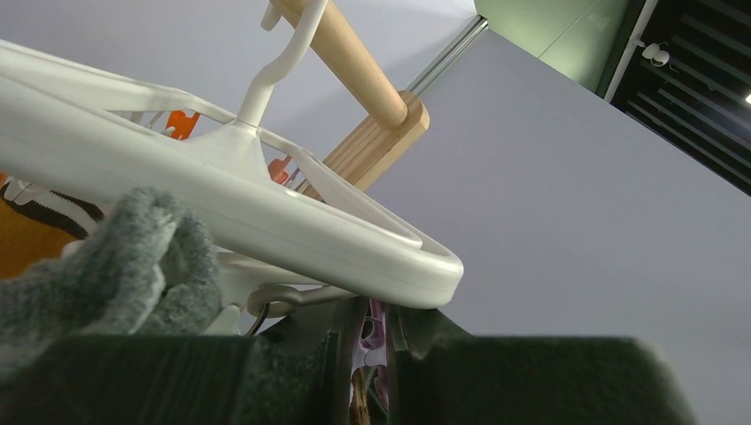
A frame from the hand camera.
The fuzzy grey sock at <115, 266> lies to the gripper's left.
